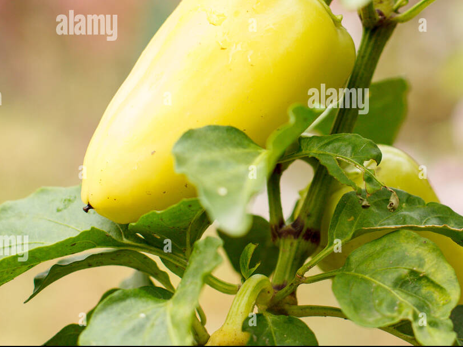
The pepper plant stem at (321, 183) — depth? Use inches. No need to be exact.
13 in
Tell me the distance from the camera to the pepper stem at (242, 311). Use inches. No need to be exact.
12 in
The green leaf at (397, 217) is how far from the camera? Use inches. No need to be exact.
12 in
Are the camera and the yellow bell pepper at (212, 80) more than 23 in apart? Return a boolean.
false
